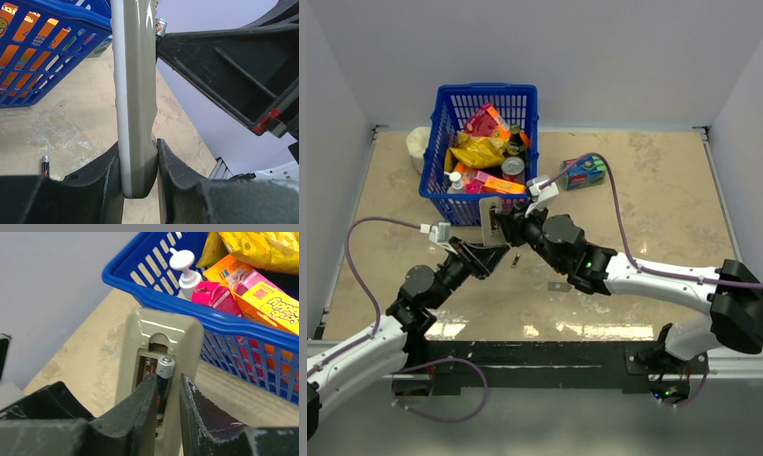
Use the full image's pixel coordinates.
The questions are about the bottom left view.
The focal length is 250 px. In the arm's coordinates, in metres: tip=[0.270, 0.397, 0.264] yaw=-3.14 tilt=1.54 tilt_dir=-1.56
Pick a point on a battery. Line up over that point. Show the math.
Battery: at (164, 366)
Where the gripper would land: (167, 380)
Gap right in the picture ≈ 0.002 m
Gap up in the picture ≈ 0.001 m
Picture right, in the arm's axes = (cos(yaw), sin(yaw)) = (cos(-3.14), sin(-3.14)) = (-1.000, -0.002)
Picture up, in the arm's axes = (-sin(yaw), cos(yaw)) = (0.002, -1.000)
Move = gap right · picture right + gap up · picture up = 0.002 · (-1.000, -0.002) + 0.001 · (0.002, -1.000) = (-0.002, -0.001) m
New position = tip + move = (0.270, 0.397) + (-0.002, -0.001) = (0.268, 0.396) m
Length of the move = √((-0.002)² + (-0.001)²) = 0.002 m
Lined up before the move (within 0.02 m)? 0.002 < 0.02, so yes
